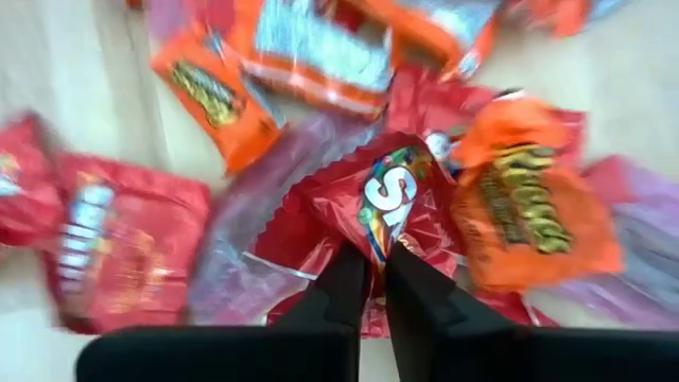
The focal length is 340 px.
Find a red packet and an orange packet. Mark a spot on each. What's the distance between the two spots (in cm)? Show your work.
Red packet: at (119, 259), depth ~ 13.5 cm
Orange packet: at (241, 121), depth ~ 13.4 cm
Gap in the image plane ~ 7.3 cm
Depth gap = 13.5 - 13.4 = 0.1 cm
Total distance = sqrt(gap in the image plane**2 + depth gap**2) = sqrt(7.3**2 + 0.1**2) = 7.3 cm
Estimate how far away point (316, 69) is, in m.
0.128
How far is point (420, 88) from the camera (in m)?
0.130
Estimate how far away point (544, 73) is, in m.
0.147
